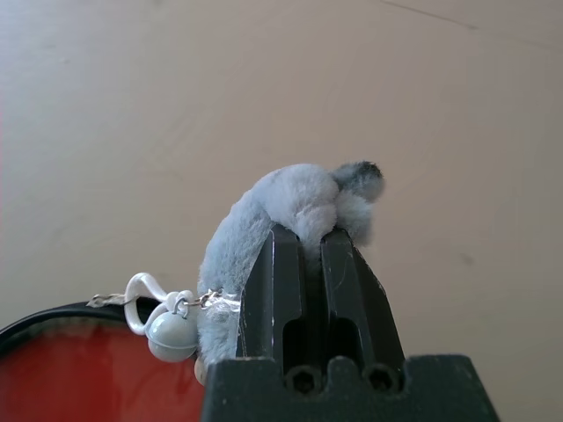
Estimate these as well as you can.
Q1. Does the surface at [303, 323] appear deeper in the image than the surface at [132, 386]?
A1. Nope

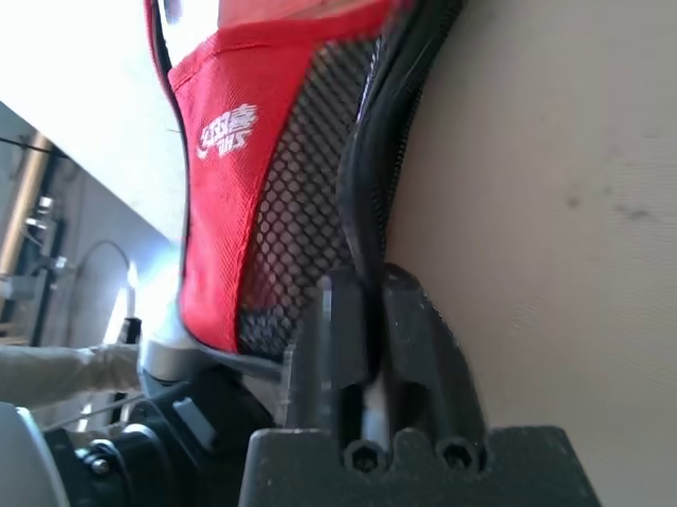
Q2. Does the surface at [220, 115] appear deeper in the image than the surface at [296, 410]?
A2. Yep

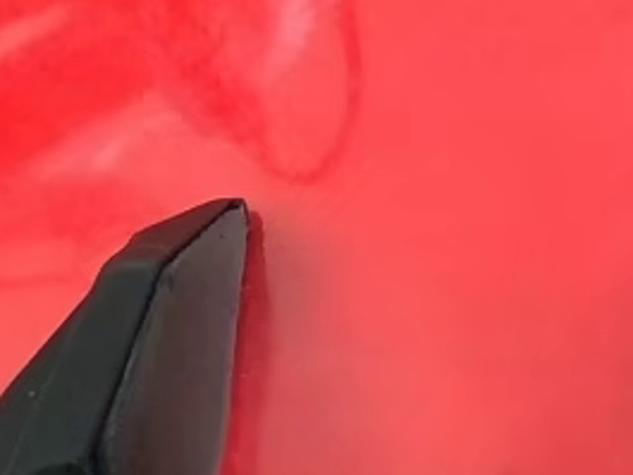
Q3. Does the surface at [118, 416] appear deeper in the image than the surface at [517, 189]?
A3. Nope

